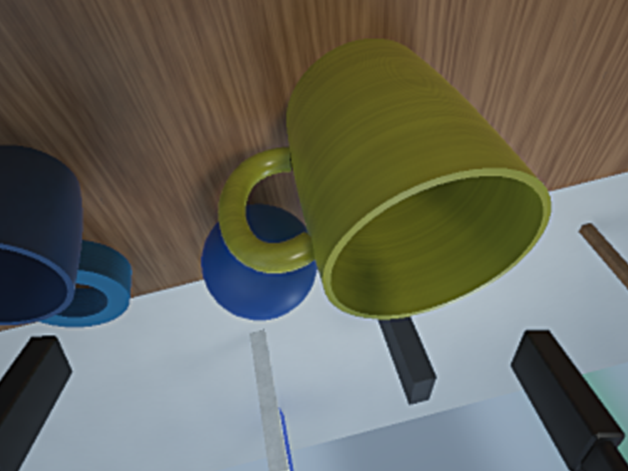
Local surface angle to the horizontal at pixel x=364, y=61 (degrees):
85
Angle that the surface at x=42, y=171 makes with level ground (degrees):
82
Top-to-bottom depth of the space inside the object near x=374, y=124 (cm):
7.6
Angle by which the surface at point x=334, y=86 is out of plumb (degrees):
4
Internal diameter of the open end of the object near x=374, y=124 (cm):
6.8
